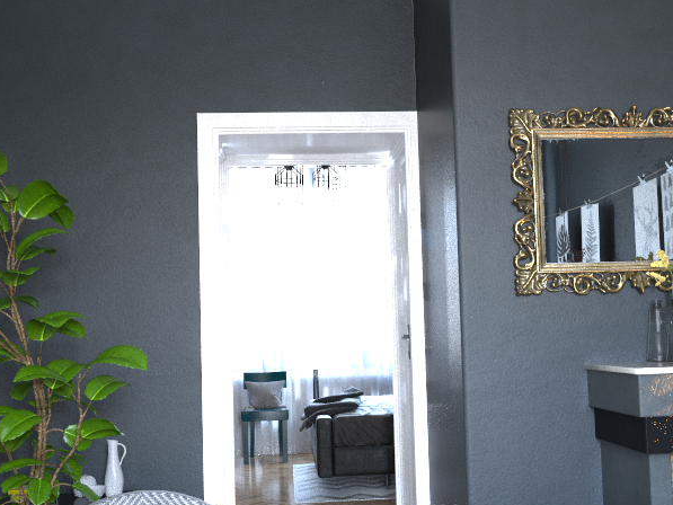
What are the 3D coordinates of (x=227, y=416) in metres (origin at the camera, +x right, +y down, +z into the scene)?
(-0.65, 0.98, 5.99)

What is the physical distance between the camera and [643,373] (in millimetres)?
3441

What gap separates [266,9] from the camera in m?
5.27

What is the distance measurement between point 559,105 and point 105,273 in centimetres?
242

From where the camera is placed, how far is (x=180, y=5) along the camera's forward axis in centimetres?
525

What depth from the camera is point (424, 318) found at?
16.8 feet

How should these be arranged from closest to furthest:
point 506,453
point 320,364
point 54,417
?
point 506,453
point 54,417
point 320,364

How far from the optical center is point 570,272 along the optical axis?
4.05 m

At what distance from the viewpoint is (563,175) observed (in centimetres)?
409

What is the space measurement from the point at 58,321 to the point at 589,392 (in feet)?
6.94

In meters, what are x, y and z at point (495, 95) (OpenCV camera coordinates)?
(0.66, -0.65, 4.13)

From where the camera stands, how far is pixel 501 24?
4.16 metres

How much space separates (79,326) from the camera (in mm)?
4238

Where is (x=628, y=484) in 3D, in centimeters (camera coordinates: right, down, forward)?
(110, 87, 370)

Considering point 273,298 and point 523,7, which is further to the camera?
point 273,298

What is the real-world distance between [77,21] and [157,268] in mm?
1336

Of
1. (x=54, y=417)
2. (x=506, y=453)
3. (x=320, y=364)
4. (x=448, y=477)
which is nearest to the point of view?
(x=506, y=453)

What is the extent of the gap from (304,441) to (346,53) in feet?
16.9

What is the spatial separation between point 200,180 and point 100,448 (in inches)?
56.3

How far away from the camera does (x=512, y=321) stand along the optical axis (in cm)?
405

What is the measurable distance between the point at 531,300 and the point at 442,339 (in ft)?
1.99

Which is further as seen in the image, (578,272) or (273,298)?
(273,298)

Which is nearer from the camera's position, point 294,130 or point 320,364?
point 294,130
